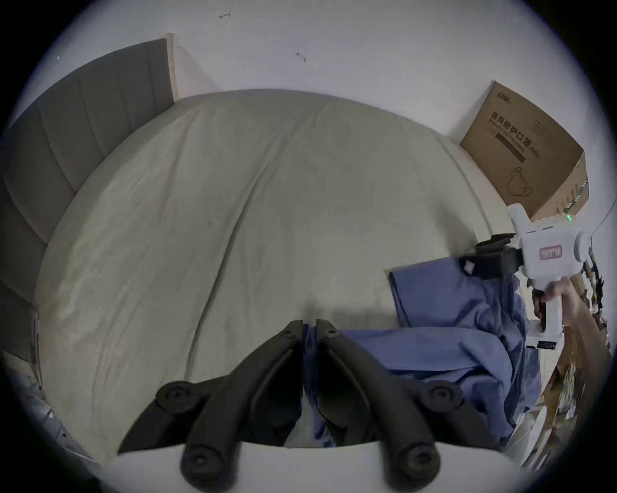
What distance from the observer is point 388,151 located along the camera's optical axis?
0.357 meters

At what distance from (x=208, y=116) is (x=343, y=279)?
53.3 cm

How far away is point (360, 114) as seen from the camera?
0.489 metres

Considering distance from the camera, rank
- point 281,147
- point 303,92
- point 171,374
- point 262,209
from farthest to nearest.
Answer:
point 303,92 → point 281,147 → point 262,209 → point 171,374

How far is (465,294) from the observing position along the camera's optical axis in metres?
0.187

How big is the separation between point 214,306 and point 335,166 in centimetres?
26.4

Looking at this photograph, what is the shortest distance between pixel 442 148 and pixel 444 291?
0.626 metres

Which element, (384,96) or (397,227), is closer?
(397,227)

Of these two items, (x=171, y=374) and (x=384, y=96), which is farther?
(x=384, y=96)

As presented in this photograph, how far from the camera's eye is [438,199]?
292 mm

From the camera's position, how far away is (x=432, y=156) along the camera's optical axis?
16.33 inches

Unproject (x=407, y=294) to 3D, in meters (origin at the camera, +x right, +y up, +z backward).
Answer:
(0.110, -0.052, -0.180)

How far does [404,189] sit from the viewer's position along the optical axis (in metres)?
0.282

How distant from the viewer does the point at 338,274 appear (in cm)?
18.2

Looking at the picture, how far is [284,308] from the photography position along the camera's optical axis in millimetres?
157

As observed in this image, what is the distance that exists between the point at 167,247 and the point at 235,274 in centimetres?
9.3

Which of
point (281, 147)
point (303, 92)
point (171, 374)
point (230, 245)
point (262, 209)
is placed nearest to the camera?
point (171, 374)

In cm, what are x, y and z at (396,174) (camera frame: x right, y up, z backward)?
(16.7, 14.0, -30.5)

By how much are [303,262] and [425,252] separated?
167mm

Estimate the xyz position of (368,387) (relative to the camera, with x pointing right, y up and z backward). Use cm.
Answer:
(2.1, -5.0, -5.1)

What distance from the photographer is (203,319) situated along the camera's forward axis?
0.458 feet

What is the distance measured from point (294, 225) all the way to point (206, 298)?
12.2 cm

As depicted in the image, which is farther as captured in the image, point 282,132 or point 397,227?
point 282,132
